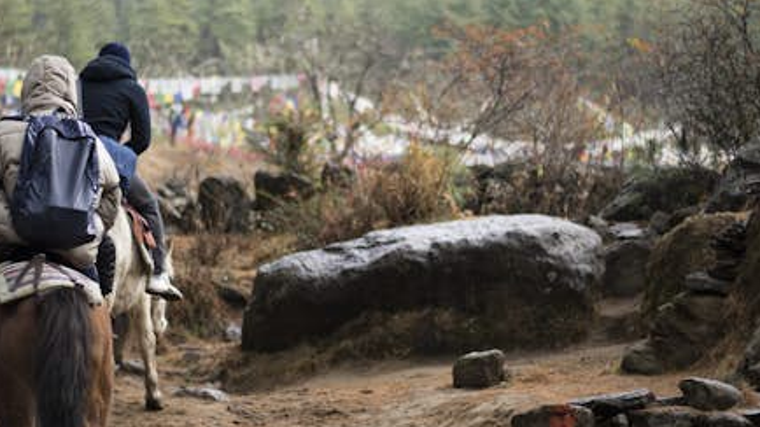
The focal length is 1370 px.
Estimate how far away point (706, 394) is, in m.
7.391
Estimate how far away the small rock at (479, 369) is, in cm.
979.7
